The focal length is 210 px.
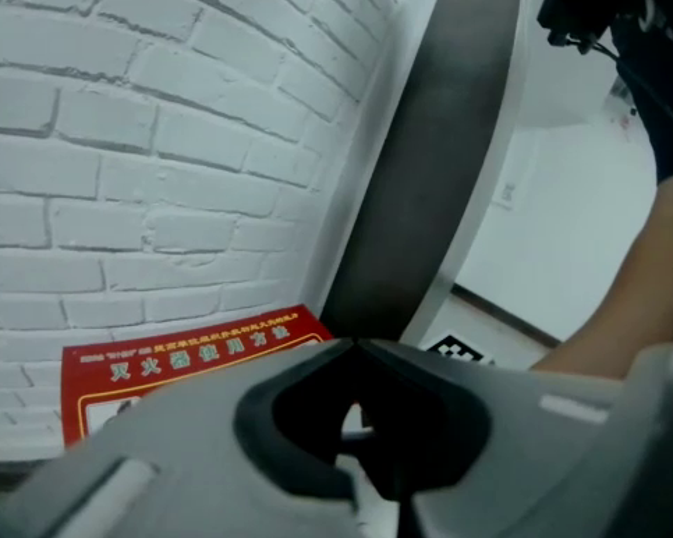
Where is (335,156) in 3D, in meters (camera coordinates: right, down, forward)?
(-0.003, -0.209, 0.357)

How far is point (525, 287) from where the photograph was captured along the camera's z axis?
2375 millimetres

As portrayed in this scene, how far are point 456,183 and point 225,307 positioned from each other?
1.553ft

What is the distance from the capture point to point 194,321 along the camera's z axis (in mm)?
332

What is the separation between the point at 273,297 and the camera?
1.462ft

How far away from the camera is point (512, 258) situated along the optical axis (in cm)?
244.0

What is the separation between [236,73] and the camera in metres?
0.177

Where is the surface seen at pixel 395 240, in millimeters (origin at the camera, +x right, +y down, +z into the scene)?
(116, -55, 405)

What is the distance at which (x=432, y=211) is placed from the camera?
0.352 metres

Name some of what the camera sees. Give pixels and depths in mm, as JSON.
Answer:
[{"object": "plain dark grey column", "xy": [434, 135], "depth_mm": 319}]

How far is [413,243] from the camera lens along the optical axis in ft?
1.262

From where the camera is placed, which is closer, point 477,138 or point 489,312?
point 477,138

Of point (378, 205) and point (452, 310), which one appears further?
point (452, 310)

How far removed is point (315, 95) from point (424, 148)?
0.219m

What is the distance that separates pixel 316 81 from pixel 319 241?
30.4 cm

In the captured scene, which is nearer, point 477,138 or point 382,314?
point 477,138

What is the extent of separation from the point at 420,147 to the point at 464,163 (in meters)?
0.091

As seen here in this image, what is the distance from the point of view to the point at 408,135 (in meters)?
0.348
